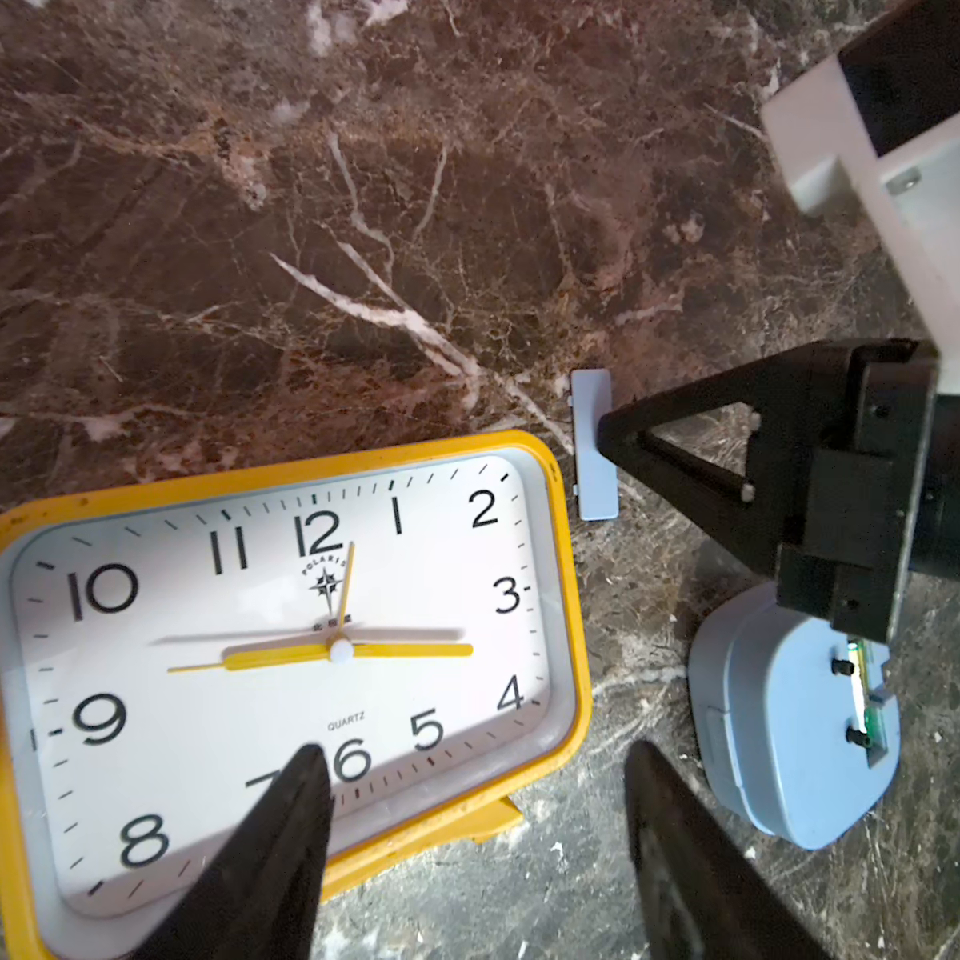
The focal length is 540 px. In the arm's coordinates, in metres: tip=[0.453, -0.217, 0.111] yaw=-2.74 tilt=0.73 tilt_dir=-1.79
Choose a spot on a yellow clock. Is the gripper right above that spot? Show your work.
Yellow clock: pixel (284, 666)
Going straight down, the gripper lands at: (370, 681)
Error right in the picture ≈ -0.022 m
Error up in the picture ≈ 0.006 m
Picture right, in the arm's axes = (cos(yaw), sin(yaw)) = (cos(-2.74), sin(-2.74)) = (-0.920, -0.391)
Picture up, in the arm's axes = (-sin(yaw), cos(yaw)) = (0.391, -0.920)
Move = error right * picture right + error up * picture up = -0.022 * (-0.920, -0.391) + 0.006 * (0.391, -0.920) = (0.023, 0.003) m
Target = tip + move = (0.453, -0.217) + (0.023, 0.003) = (0.476, -0.214) m
Length of the move = sqrt(0.023^2 + 0.003^2) = 0.023 m
Lined up (within 0.02 m)? 0.023 >= 0.02, so no
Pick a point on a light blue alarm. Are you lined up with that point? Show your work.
Light blue alarm: pixel (790, 731)
Going straight down, the gripper lands at: (370, 681)
Error right in the picture ≈ 0.169 m
Error up in the picture ≈ -0.037 m
Picture right, in the arm's axes = (cos(yaw), sin(yaw)) = (cos(-2.74), sin(-2.74)) = (-0.920, -0.391)
Picture up, in the arm's axes = (-sin(yaw), cos(yaw)) = (0.391, -0.920)
Move = error right * picture right + error up * picture up = 0.169 * (-0.920, -0.391) + (-0.037) * (0.391, -0.920) = (-0.170, -0.032) m
Target = tip + move = (0.453, -0.217) + (-0.170, -0.032) = (0.283, -0.249) m
Length of the move = sqrt((-0.170)^2 + (-0.032)^2) = 0.173 m
Lined up (within 0.02 m)? 0.173 >= 0.02, so no
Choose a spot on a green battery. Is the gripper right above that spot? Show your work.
Green battery: pixel (863, 698)
Going straight down, the gripper lands at: (370, 681)
Error right in the picture ≈ 0.220 m
Error up in the picture ≈ -0.032 m
Picture right, in the arm's axes = (cos(yaw), sin(yaw)) = (cos(-2.74), sin(-2.74)) = (-0.920, -0.391)
Picture up, in the arm's axes = (-sin(yaw), cos(yaw)) = (0.391, -0.920)
Move = error right * picture right + error up * picture up = 0.220 * (-0.920, -0.391) + (-0.032) * (0.391, -0.920) = (-0.215, -0.057) m
Target = tip + move = (0.453, -0.217) + (-0.215, -0.057) = (0.238, -0.274) m
Length of the move = sqrt((-0.215)^2 + (-0.057)^2) = 0.222 m
Lined up (within 0.02 m)? 0.222 >= 0.02, so no
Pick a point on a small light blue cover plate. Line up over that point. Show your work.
Small light blue cover plate: pixel (586, 453)
Going straight down, the gripper lands at: (370, 681)
Error right in the picture ≈ 0.098 m
Error up in the picture ≈ 0.068 m
Picture right, in the arm's axes = (cos(yaw), sin(yaw)) = (cos(-2.74), sin(-2.74)) = (-0.920, -0.391)
Picture up, in the arm's axes = (-sin(yaw), cos(yaw)) = (0.391, -0.920)
Move = error right * picture right + error up * picture up = 0.098 * (-0.920, -0.391) + 0.068 * (0.391, -0.920) = (-0.064, -0.101) m
Target = tip + move = (0.453, -0.217) + (-0.064, -0.101) = (0.389, -0.318) m
Length of the move = sqrt((-0.064)^2 + (-0.101)^2) = 0.120 m
Lined up before the move (within 0.02 m)? 0.120 >= 0.02, so no
